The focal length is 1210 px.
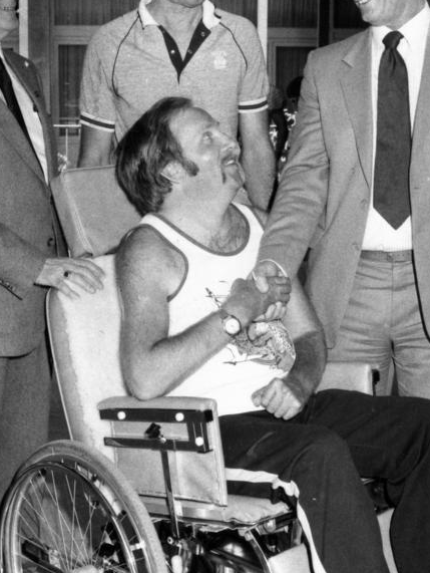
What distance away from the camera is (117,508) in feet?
7.45

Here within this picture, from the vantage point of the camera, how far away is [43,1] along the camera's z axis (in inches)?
410

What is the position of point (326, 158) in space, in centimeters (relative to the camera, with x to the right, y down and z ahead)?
(26, -30, 285)

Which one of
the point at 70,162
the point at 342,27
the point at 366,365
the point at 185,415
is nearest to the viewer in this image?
the point at 185,415

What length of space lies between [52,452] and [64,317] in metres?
0.28

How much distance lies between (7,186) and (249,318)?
723mm

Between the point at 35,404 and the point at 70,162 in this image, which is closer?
the point at 35,404

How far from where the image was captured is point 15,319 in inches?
110

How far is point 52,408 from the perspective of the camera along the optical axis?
548cm

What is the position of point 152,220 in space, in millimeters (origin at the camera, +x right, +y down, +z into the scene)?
(-130, -139, 2537)

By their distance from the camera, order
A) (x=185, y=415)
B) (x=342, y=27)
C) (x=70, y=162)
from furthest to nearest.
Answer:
(x=342, y=27)
(x=70, y=162)
(x=185, y=415)

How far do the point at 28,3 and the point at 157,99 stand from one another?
25.3 feet

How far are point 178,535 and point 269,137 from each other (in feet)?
4.12

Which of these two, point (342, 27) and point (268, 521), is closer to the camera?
point (268, 521)

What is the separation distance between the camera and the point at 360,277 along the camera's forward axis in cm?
276

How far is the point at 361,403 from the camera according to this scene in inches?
101

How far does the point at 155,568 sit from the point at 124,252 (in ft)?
2.16

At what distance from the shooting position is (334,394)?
2.61 meters

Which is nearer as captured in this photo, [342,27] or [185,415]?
[185,415]

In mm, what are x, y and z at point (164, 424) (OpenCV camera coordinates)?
(-95, 263, 2286)

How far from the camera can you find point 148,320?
2400mm

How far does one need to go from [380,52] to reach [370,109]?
0.13 meters

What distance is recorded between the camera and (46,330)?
2.92 meters
